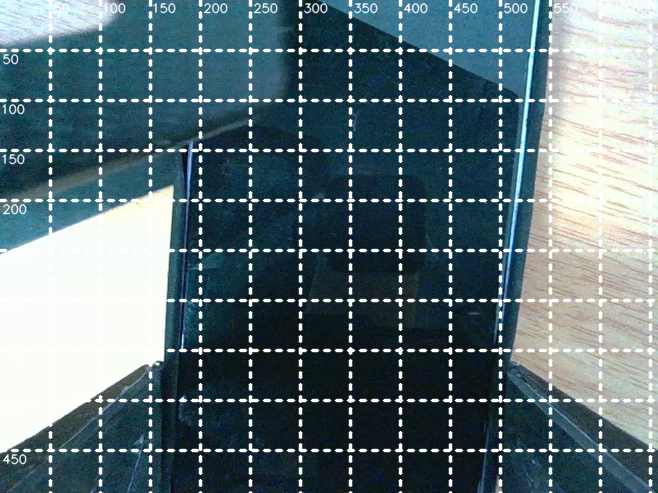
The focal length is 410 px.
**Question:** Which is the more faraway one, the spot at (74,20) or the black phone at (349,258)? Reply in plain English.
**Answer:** Of the spot at (74,20) and the black phone at (349,258), the camera is farther from the spot at (74,20).

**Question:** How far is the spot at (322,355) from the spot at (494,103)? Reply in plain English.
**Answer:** A straight line from the spot at (322,355) to the spot at (494,103) would be 6.7 centimetres long.

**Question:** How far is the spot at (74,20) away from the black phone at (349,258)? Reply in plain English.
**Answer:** The distance of the spot at (74,20) from the black phone at (349,258) is about 12.1 centimetres.

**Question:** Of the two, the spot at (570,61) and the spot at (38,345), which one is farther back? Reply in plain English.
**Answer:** Between the spot at (570,61) and the spot at (38,345), the object deeper in the scene is the spot at (38,345).

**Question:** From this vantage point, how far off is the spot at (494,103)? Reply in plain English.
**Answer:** The range from the camera to the spot at (494,103) is 8.8 centimetres.

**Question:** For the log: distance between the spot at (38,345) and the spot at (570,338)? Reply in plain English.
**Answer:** The spot at (38,345) and the spot at (570,338) are 16.2 centimetres apart.

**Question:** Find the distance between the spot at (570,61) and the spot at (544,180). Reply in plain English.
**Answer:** The direct distance between the spot at (570,61) and the spot at (544,180) works out to 2.7 centimetres.

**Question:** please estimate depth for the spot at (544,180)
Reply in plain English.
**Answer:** In camera coordinates, the spot at (544,180) has a depth of 9.4 centimetres.

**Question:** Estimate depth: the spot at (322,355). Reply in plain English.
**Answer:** Along the camera's viewing axis, the spot at (322,355) is 8.9 centimetres out.

